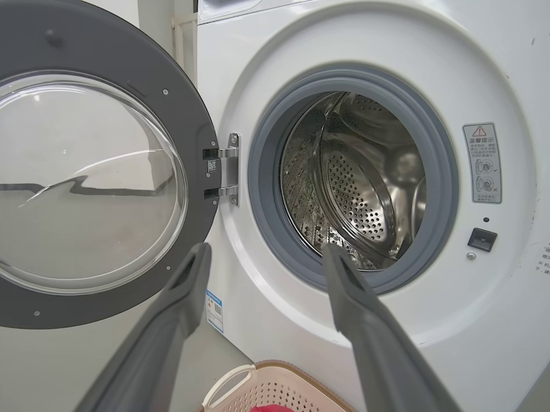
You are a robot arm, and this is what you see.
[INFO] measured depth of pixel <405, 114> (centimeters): 33.2
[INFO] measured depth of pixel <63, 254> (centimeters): 37.0
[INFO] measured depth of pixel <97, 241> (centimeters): 39.6
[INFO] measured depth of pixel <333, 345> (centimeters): 46.7
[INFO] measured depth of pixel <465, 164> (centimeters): 31.3
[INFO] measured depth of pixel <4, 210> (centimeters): 31.2
